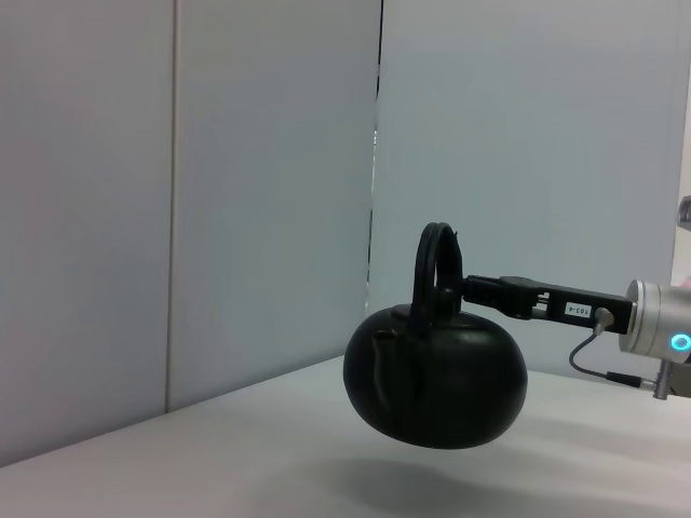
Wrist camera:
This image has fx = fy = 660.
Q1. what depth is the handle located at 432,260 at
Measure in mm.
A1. About 427 mm

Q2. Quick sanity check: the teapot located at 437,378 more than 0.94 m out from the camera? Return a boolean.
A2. False

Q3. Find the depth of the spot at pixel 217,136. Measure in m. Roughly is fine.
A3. About 0.67 m

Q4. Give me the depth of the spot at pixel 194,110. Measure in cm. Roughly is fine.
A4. About 64 cm

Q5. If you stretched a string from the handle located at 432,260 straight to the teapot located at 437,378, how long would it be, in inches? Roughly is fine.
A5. About 3 in

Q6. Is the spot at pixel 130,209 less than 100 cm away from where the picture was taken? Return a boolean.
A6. True

